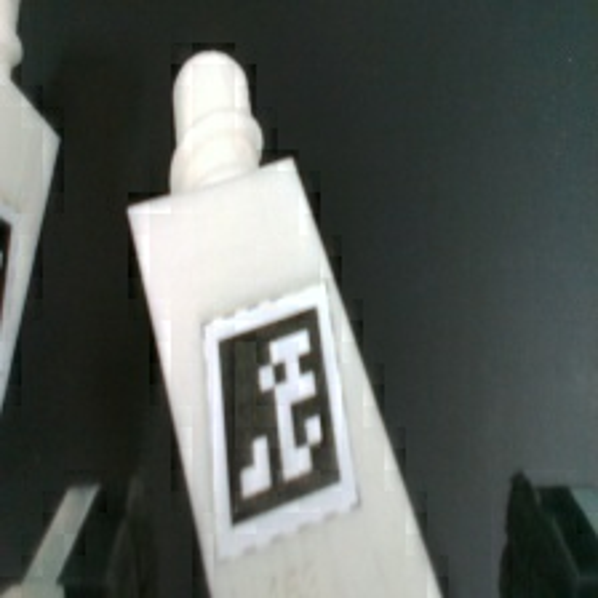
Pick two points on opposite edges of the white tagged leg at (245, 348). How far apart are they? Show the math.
Physical size ≈ 3.5 cm
Opposite edges: (166, 374), (344, 317)
Size in the image = √((344 - 166)² + (374 - 317)²) = 187 px
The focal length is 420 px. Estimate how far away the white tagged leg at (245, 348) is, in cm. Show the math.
Distance from the camera = focal length × physical size / size in the image = 420 × 3.5 / 187 = 7.9 cm
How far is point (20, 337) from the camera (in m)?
0.12
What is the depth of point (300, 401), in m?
0.08
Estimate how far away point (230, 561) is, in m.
0.07
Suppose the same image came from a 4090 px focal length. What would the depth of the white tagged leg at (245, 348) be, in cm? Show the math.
Distance from the camera = focal length × physical size / size in the image = 4090 × 3.5 / 187 = 76.6 cm
